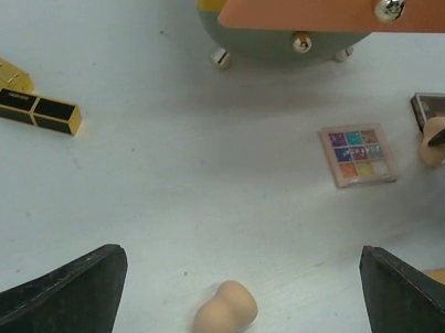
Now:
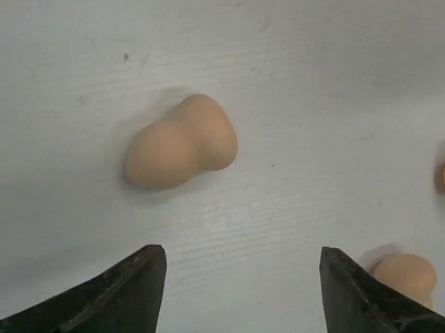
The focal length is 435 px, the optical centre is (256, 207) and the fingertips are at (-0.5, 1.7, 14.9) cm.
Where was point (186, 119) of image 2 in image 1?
[222, 294]
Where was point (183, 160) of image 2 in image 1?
[224, 317]
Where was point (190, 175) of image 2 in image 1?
[232, 329]
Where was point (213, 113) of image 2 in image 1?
[237, 287]
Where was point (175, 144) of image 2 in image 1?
[217, 310]
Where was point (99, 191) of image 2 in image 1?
out of view
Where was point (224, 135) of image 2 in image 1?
[246, 298]
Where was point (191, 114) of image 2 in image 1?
[224, 291]
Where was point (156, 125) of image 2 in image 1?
[206, 303]
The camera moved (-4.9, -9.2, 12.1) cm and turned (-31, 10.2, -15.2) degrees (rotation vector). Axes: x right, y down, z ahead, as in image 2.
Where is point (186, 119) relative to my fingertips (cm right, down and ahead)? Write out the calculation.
In image 1: (222, 294)
Lens distortion: small
Without the rotation = (222, 294) rotated by (31, -10.2, 15.2) degrees = (147, 28)
Parallax in y = 28 - 119 = -91 px
Pixels from centre = 28 - 207 = -179 px
Depth = (focal length · move down - pixels from centre · move ahead) / parallax = (435 · (-9.2) - (-179) · 12.1) / (-91) = (-4002 - (-2165.9)) / (-91) = -1836.1 / (-91) = 20.2 cm
Right of the camera = (x - centre x) · depth / focal length = (186 - 256) · 20.2 / 435 = -3.3 cm
Down from the camera = (y - centre y) · depth / focal length = (119 - 207) · 20.2 / 435 = -4.1 cm
Offset = (right, down, depth) - fingertips = (-3.3, -4.1, 20.2) - (-0.5, 1.7, 14.9) = (-2.8, -5.8, 5.3) cm
Between the fingers? no
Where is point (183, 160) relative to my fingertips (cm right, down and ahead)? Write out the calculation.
In image 1: (224, 317)
Lens distortion: small
Without the rotation = (224, 317) rotated by (31, -10.2, 15.2) degrees = (145, 53)
Parallax in y = 53 - 160 = -107 px
Pixels from centre = 53 - 207 = -154 px
Depth = (focal length · move down - pixels from centre · move ahead) / parallax = (435 · (-9.2) - (-154) · 12.1) / (-107) = (-4002 - (-1863.4)) / (-107) = -2138.6 / (-107) = 20.0 cm
Right of the camera = (x - centre x) · depth / focal length = (183 - 256) · 20.0 / 435 = -3.4 cm
Down from the camera = (y - centre y) · depth / focal length = (160 - 207) · 20.0 / 435 = -2.2 cm
Offset = (right, down, depth) - fingertips = (-3.4, -2.2, 20.0) - (-0.5, 1.7, 14.9) = (-2.9, -3.9, 5.1) cm
Between the fingers? no
